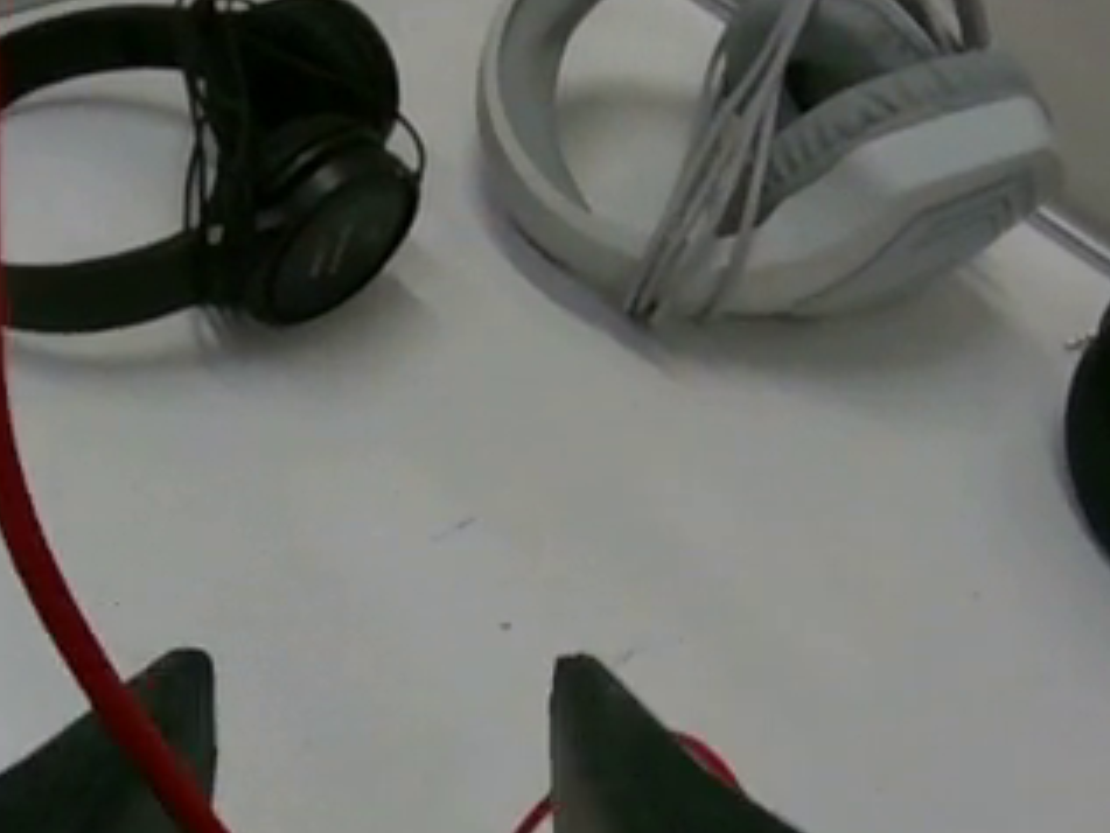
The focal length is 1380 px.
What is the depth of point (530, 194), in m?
0.47
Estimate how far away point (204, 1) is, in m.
0.48
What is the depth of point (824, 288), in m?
0.47
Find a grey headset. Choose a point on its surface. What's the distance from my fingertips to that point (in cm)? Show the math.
Where the fingertips would meet: pixel (375, 688), depth ≈ 14.9 cm
Grey headset: pixel (870, 145), depth ≈ 43.5 cm
Forward = object depth − fingertip depth = 43.5 − 14.9 = 28.6 cm
Right of the fingertips ≈ 14.6 cm
Down from the fingertips ≈ -13.6 cm
Distance = √(forward² + right² + down²) = √(28.6² + 14.6² + (-13.6)²) = 34.9 cm
